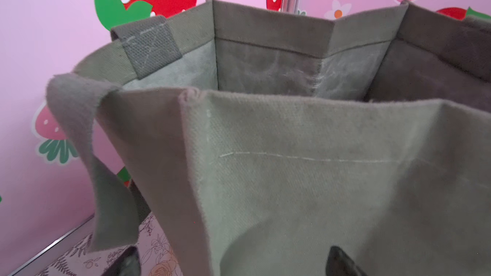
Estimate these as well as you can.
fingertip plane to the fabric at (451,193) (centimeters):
1
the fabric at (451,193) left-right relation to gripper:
right
